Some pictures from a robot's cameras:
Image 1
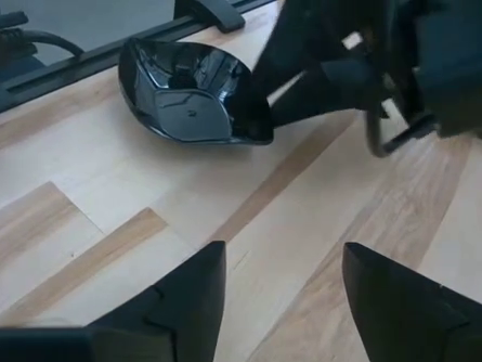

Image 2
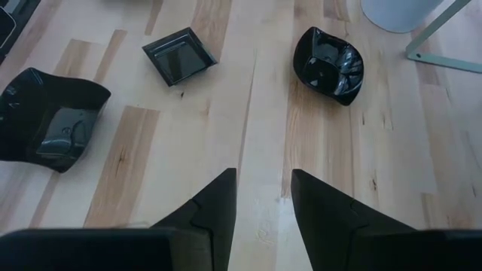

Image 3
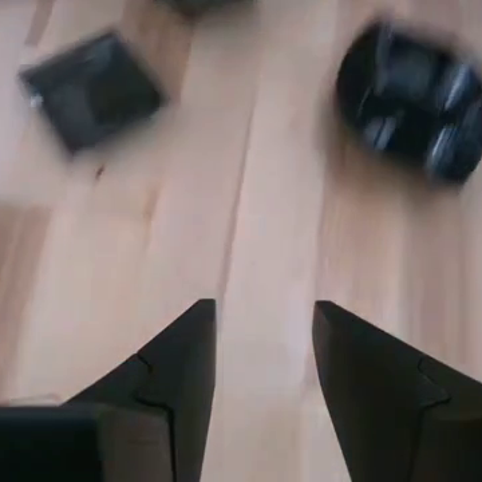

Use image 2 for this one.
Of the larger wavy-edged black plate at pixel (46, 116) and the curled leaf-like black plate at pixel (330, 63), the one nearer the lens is the larger wavy-edged black plate.
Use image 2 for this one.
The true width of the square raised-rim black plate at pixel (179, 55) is 6.1cm.
